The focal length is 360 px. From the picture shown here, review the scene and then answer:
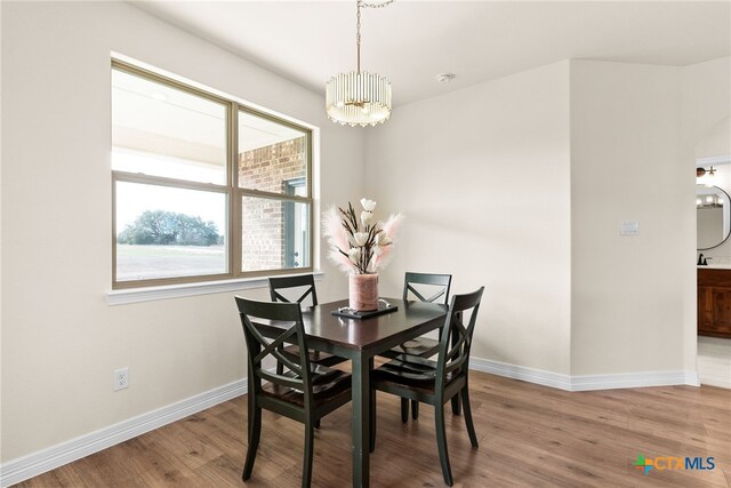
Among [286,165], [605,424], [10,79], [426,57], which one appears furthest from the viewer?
[286,165]

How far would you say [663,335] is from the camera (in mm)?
3090

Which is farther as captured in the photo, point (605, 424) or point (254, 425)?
point (605, 424)

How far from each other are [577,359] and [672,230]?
1.37 m

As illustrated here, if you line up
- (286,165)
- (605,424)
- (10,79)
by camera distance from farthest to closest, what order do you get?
(286,165) > (605,424) > (10,79)

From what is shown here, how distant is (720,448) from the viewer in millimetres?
2117

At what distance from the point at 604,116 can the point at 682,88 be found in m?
0.73

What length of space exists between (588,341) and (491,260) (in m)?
1.02

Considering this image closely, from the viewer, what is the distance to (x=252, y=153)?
10.4ft

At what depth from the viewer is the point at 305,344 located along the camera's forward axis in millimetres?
1649

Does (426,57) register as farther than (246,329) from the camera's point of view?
Yes

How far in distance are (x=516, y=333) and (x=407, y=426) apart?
1.44 metres

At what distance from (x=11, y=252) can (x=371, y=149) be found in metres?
3.20

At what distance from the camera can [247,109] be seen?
10.1 ft

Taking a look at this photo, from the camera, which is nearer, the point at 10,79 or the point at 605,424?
the point at 10,79

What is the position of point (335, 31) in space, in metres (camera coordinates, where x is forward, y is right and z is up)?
(2.53, -0.21, 1.48)

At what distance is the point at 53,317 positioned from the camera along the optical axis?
6.42 feet

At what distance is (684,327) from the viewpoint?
3.09 metres

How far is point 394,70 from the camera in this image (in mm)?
3131

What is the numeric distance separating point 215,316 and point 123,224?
0.88 m

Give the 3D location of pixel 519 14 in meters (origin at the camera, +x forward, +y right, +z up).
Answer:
(2.37, 1.00, 1.50)

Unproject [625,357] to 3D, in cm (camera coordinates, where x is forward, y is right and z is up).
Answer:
(306, 219, -95)

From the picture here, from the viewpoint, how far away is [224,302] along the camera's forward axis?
280cm
